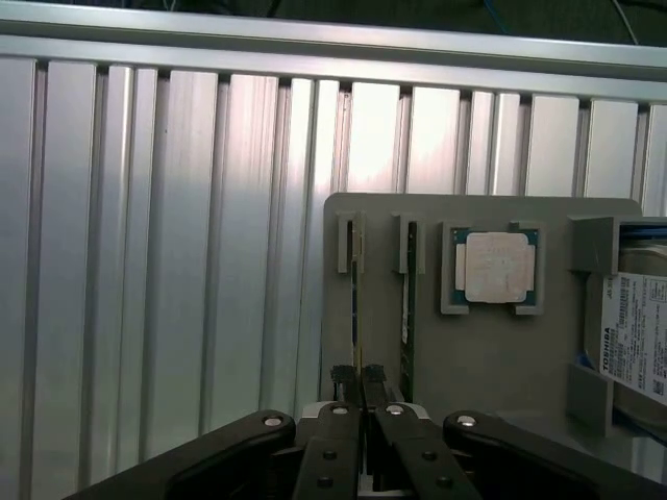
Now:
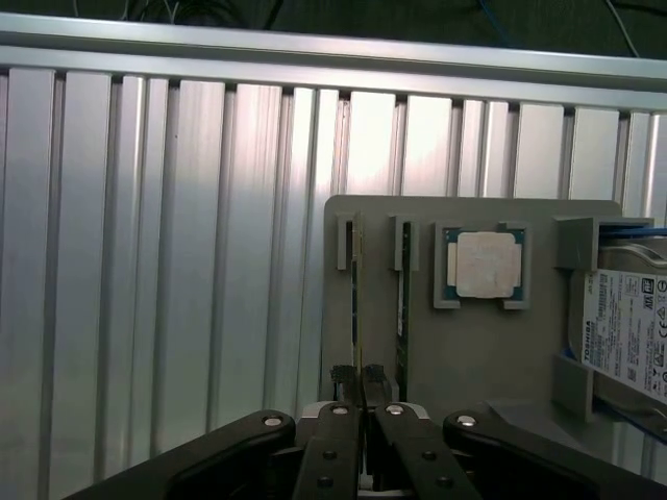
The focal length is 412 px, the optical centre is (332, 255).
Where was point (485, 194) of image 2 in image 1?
[495, 192]
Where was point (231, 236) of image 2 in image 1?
[225, 237]
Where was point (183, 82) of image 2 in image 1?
[174, 73]
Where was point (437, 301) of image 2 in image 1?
[444, 306]
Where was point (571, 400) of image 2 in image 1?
[588, 412]
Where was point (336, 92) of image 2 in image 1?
[336, 83]
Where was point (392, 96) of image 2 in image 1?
[396, 87]
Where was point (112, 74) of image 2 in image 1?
[97, 64]
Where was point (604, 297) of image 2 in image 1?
[626, 302]
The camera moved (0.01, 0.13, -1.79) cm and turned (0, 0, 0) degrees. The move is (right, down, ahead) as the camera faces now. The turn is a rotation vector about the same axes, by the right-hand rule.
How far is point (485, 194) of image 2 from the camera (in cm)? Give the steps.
In image 1: (495, 192)
Lens distortion: small
Without the rotation = (495, 192) rotated by (0, 0, 0) degrees = (495, 192)
Disparity in x = 495 - 485 = 10 px
Pixels from centre = 495 - 332 = 163 px
Depth = (focal length * move right - pixels from centre * move ahead) / disparity = (412 * 0.01 - 163 * (-1.79)) / 10 = (4.12 - (-291.77)) / 10 = 295.89 / 10 = 29.6 cm
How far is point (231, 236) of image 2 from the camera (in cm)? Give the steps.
In image 1: (225, 237)
Lens distortion: small
Without the rotation = (225, 237) rotated by (0, 0, 0) degrees = (225, 237)
Disparity in x = 225 - 231 = -6 px, too small to triangulate
Depth ≈ 28.8 cm
